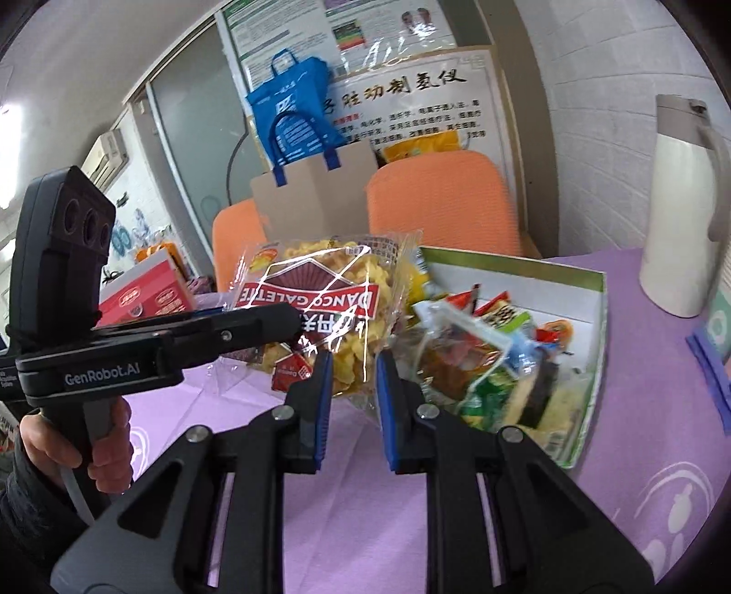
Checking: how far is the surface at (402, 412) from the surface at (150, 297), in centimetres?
54.6
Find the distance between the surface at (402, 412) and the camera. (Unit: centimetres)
7.7
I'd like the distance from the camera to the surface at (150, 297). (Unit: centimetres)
44.1
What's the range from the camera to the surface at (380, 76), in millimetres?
727
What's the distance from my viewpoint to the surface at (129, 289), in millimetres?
430
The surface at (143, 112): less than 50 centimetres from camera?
No
